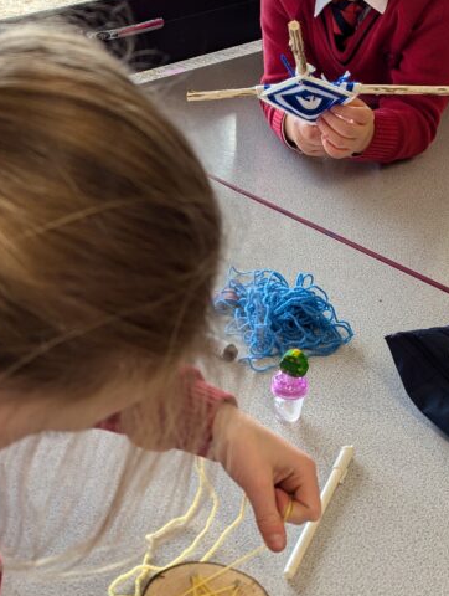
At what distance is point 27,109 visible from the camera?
1.50ft

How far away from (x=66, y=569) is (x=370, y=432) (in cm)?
34

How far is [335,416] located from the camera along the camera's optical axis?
92cm

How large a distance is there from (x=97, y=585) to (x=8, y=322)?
14.1 inches

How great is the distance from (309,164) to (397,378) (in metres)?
0.59

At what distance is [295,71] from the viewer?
5.08 ft

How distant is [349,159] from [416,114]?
0.41 ft

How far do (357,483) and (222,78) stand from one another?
1.15m

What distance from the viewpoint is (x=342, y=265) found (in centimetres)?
118

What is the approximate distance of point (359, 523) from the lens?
793mm

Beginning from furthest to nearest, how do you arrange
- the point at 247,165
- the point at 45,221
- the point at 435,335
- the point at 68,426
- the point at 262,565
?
1. the point at 247,165
2. the point at 435,335
3. the point at 262,565
4. the point at 68,426
5. the point at 45,221

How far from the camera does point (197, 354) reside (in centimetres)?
56

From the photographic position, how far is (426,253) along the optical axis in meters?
1.20

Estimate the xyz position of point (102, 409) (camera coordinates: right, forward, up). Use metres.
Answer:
(-0.08, 0.54, -0.07)

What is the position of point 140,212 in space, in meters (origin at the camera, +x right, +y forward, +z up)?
(-0.05, 0.47, 0.05)

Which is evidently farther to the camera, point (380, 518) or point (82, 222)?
point (380, 518)

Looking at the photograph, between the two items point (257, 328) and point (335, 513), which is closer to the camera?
point (335, 513)

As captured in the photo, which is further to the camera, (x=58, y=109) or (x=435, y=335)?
(x=435, y=335)

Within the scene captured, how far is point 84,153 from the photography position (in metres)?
0.46

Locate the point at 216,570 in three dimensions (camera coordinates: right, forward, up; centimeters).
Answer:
(-1, 70, -22)

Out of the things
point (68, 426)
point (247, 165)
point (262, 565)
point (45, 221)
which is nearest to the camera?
point (45, 221)

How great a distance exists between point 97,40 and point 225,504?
44cm

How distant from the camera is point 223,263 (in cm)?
55
